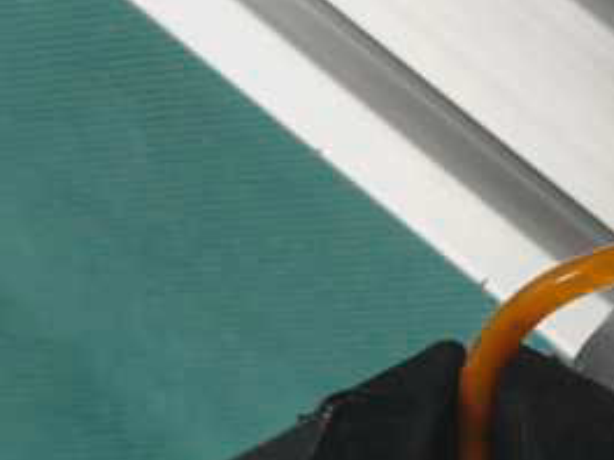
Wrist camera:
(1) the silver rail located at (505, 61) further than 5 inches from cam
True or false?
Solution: true
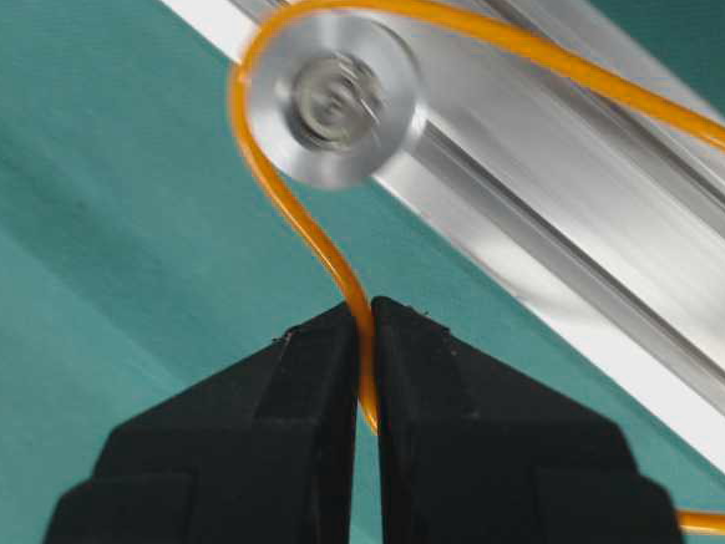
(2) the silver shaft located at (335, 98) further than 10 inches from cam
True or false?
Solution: false
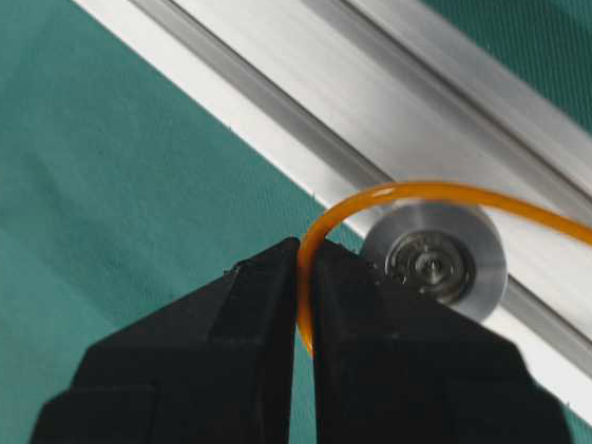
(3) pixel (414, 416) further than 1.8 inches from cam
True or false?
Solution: true
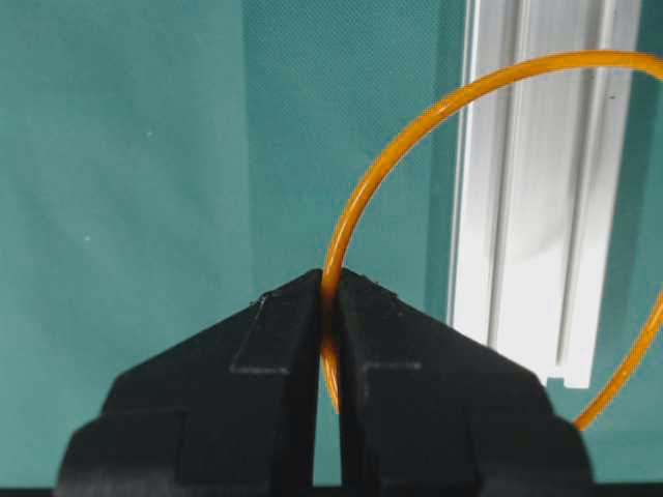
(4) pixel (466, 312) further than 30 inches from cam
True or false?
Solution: false
